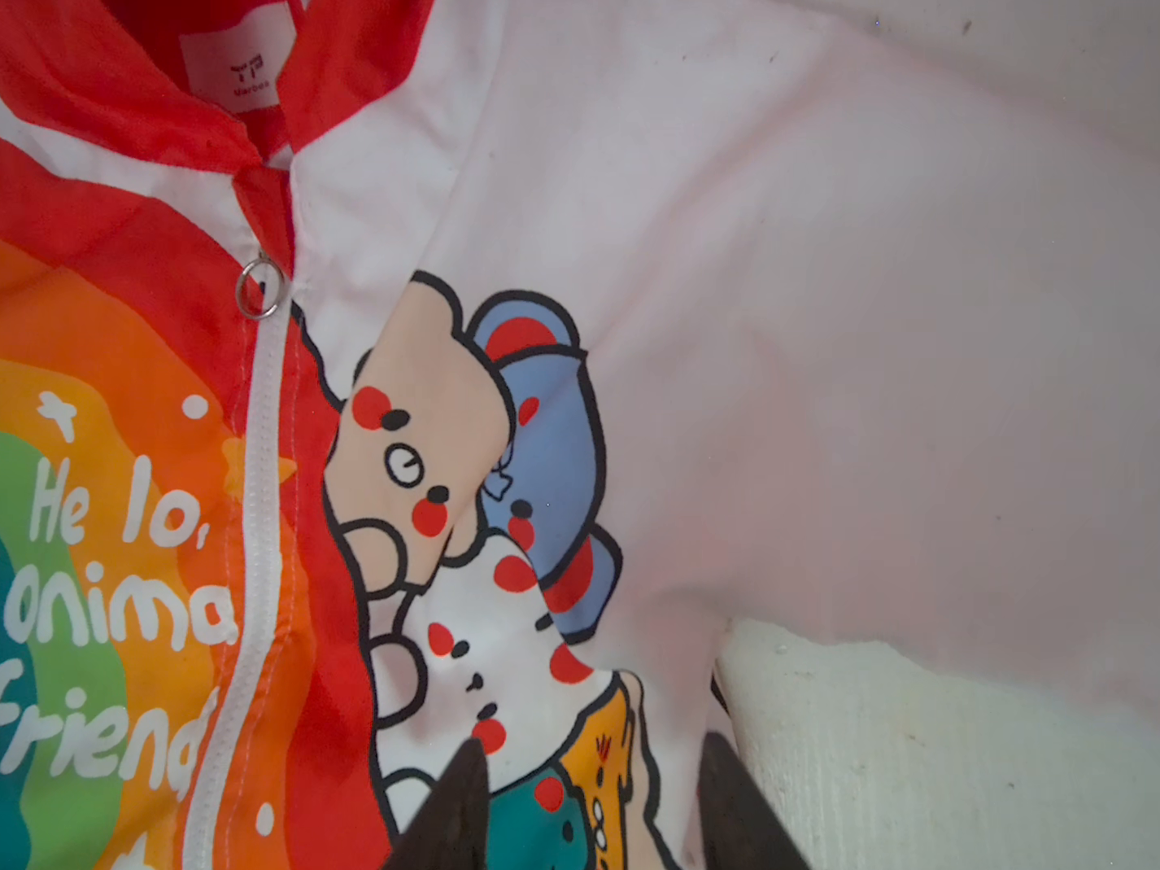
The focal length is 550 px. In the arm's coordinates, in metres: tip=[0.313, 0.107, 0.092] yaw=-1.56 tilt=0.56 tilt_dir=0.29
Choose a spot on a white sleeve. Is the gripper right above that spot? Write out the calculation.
White sleeve: pixel (1006, 400)
Where the gripper would land: (647, 651)
Error right in the image ≈ 0.105 m
Error up in the image ≈ 0.072 m
Image right, in the arm's axes = (cos(yaw), sin(yaw)) = (cos(-1.56), sin(-1.56)) = (0.011, -1.000)
Image up, in the arm's axes = (-sin(yaw), cos(yaw)) = (1.000, 0.011)
Move = error right × image right + error up × image up = 0.105 × (0.011, -1.000) + 0.072 × (1.000, 0.011) = (0.073, -0.104) m
New position = tip + move = (0.313, 0.107) + (0.073, -0.104) = (0.386, 0.003) m
Distance to move = √(0.073² + (-0.104)²) = 0.127 m
Lined up (within 0.02 m)? 0.127 ≥ 0.02, so no
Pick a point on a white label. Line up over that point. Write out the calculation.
White label: pixel (236, 60)
Where the gripper would land: (647, 651)
Error right in the image ≈ -0.139 m
Error up in the image ≈ 0.182 m
Image right, in the arm's axes = (cos(yaw), sin(yaw)) = (cos(-1.56), sin(-1.56)) = (0.011, -1.000)
Image up, in the arm's axes = (-sin(yaw), cos(yaw)) = (1.000, 0.011)
Move = error right × image right + error up × image up = -0.139 × (0.011, -1.000) + 0.182 × (1.000, 0.011) = (0.180, 0.141) m
New position = tip + move = (0.313, 0.107) + (0.180, 0.141) = (0.493, 0.248) m
Distance to move = √(0.180² + 0.141²) = 0.229 m
Lined up to begin with (within 0.02 m)? 0.229 ≥ 0.02, so no
